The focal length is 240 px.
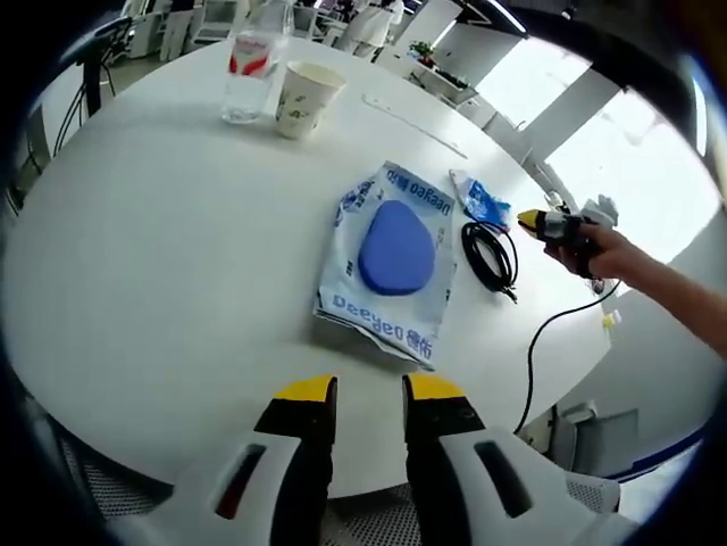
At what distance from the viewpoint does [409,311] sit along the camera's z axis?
19.7cm

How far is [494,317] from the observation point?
0.263 meters

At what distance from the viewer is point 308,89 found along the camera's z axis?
0.583 feet

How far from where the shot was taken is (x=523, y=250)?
42.4 centimetres

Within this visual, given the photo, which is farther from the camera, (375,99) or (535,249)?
(535,249)

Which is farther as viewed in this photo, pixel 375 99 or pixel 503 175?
pixel 503 175

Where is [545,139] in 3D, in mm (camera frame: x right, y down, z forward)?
(2115, -1590, 1980)

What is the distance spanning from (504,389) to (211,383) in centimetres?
27.9

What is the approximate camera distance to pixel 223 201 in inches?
6.34

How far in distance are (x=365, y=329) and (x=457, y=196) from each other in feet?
1.003

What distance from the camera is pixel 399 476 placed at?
0.127m

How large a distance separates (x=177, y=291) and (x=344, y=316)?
11.3cm

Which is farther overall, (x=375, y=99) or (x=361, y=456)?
(x=375, y=99)

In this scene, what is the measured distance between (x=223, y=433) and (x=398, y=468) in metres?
0.122

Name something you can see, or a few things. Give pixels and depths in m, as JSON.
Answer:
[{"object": "counter", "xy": [170, 251], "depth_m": 0.124}]

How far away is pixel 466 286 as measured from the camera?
261 mm

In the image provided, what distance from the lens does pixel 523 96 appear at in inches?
88.32

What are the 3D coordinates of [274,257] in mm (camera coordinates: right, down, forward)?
(-70, -10, 164)
